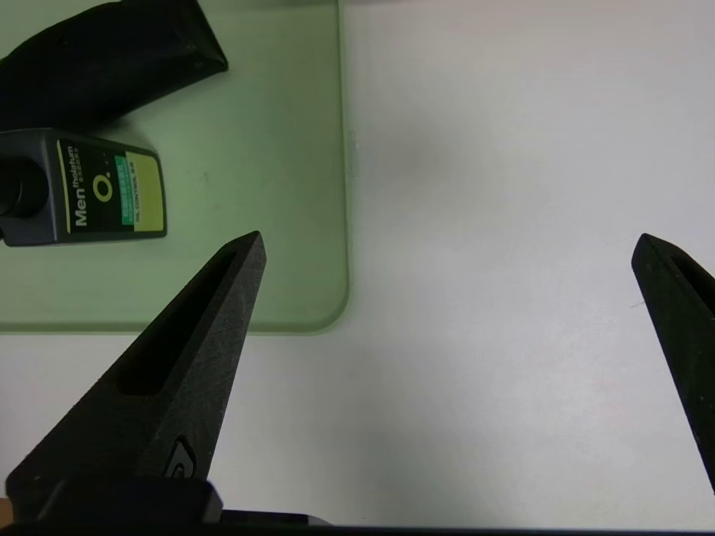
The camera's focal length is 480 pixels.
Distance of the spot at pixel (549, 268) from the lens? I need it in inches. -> approximately 12.5 in
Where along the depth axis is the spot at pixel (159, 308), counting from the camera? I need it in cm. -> approximately 38.1 cm
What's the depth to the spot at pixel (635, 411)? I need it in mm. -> approximately 313 mm
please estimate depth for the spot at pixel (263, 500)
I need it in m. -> approximately 0.379 m
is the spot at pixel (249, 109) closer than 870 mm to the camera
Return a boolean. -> true
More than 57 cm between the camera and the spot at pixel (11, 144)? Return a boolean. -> false
